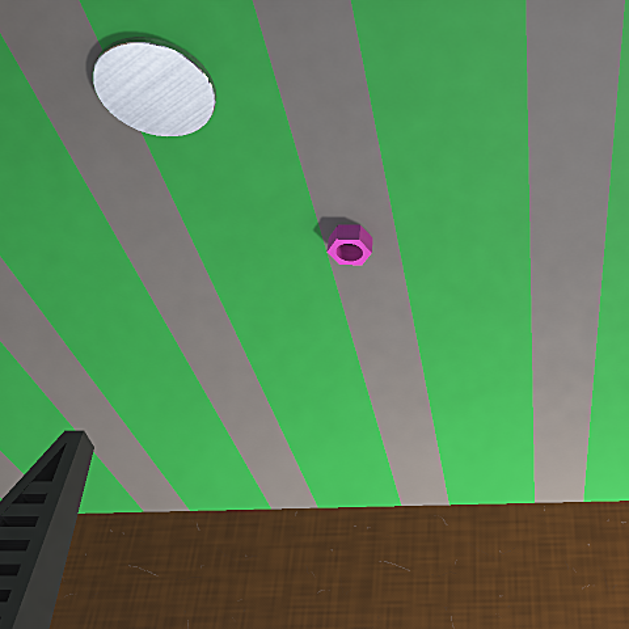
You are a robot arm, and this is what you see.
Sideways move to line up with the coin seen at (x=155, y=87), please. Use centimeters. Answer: left: 5.4
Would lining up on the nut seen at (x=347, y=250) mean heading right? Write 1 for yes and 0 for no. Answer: 0
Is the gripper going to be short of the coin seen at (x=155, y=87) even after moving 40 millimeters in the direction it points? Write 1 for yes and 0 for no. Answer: 1
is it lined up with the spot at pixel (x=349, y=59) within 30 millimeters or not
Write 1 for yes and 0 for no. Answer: 1
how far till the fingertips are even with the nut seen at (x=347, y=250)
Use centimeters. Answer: 8.6
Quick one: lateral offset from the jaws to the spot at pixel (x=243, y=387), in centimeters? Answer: left: 5.8
